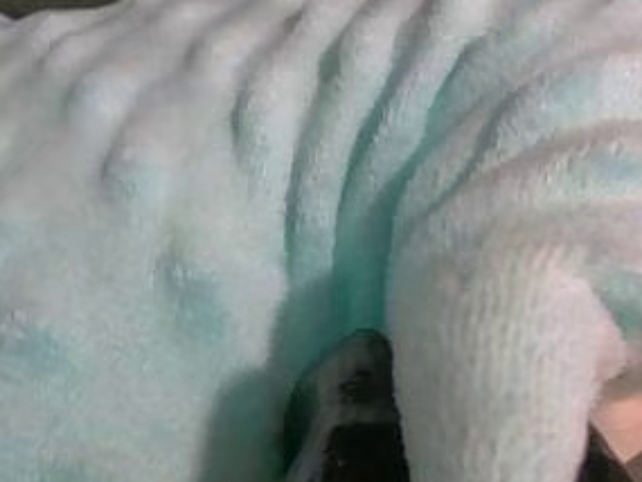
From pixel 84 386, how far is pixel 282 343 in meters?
0.02

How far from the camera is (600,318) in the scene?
0.07 m

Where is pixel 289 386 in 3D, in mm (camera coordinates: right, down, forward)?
(-3, 17, 103)

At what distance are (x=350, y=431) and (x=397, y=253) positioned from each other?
28 millimetres

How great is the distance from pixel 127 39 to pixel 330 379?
0.296 ft

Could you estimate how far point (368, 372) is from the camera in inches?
3.13

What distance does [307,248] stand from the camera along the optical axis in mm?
115

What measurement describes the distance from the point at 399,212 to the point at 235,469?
34 millimetres

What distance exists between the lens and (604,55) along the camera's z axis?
0.11 meters

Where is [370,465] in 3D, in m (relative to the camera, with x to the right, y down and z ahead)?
(0.004, 0.017, 0.066)

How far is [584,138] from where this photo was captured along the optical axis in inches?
3.75

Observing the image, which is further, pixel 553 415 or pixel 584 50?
pixel 584 50

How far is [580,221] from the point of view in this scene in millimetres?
82

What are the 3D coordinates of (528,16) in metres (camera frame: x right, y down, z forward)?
(0.029, -0.030, 0.126)

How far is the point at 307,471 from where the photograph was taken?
0.225 ft

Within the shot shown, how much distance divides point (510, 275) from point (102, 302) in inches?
2.16

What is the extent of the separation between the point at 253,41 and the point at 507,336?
93mm

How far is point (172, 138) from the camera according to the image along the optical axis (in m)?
0.13

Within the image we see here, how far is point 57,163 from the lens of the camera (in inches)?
5.09

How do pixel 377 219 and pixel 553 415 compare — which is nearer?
pixel 553 415
